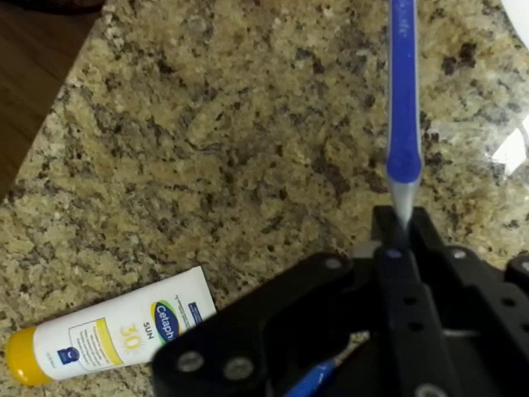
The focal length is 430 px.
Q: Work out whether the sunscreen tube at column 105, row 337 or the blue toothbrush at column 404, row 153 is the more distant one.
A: The sunscreen tube
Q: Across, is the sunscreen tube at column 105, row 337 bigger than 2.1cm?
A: Yes
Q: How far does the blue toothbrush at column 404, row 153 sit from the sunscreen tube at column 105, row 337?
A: ~26.5cm
